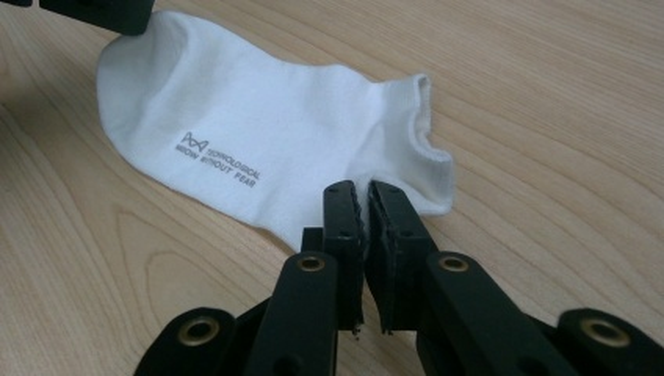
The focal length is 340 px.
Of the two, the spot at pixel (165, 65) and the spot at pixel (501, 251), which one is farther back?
The spot at pixel (165, 65)
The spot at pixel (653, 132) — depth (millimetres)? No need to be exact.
Roughly 128 millimetres
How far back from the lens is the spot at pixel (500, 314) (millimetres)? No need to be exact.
Roughly 54 millimetres
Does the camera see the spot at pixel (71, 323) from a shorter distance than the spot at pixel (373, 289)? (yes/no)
No
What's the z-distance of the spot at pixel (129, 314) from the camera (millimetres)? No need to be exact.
Roughly 118 millimetres
